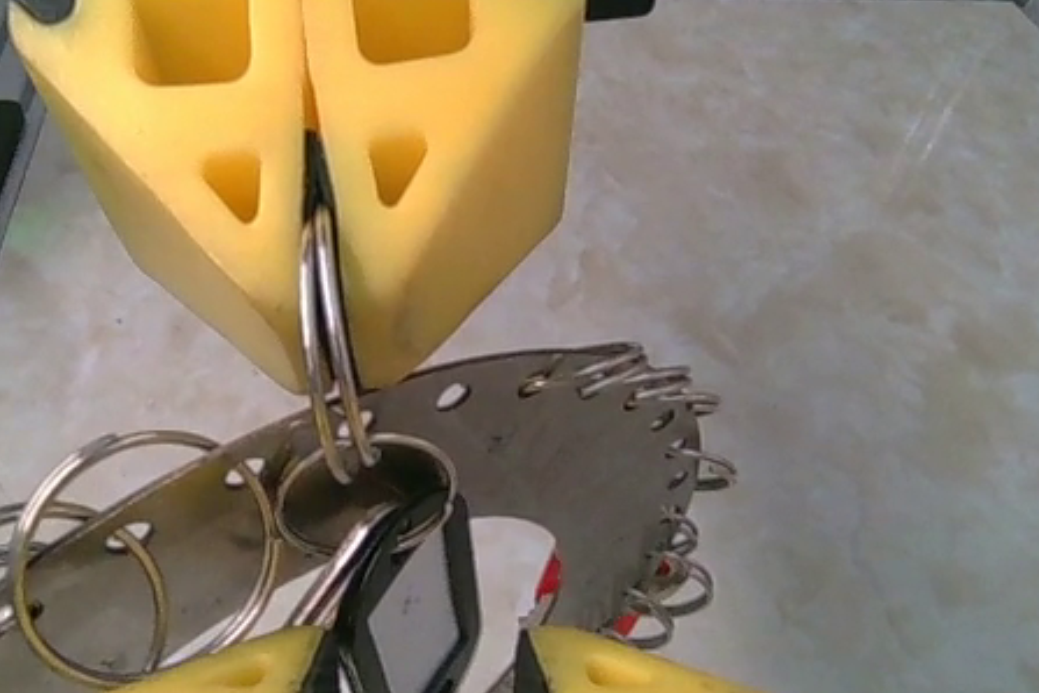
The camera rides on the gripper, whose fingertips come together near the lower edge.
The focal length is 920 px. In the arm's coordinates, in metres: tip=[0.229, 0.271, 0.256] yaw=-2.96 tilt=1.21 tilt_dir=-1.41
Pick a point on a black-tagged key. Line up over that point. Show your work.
Black-tagged key: pixel (405, 626)
Where the gripper would land: below the picture
Offset right in the picture ≈ -0.001 m
Offset up in the picture ≈ 0.021 m
Picture right, in the arm's axes = (cos(yaw), sin(yaw)) = (cos(-2.96), sin(-2.96)) = (-0.984, -0.181)
Picture up, in the arm's axes = (-sin(yaw), cos(yaw)) = (0.181, -0.984)
Move = offset right · picture right + offset up · picture up = -0.001 · (-0.984, -0.181) + 0.021 · (0.181, -0.984) = (0.005, -0.020) m
New position = tip + move = (0.229, 0.271) + (0.005, -0.020) = (0.234, 0.251) m
Distance to move = √(0.005² + (-0.020)²) = 0.021 m
Lined up before moving (within 0.02 m)? 0.021 ≥ 0.02, so no
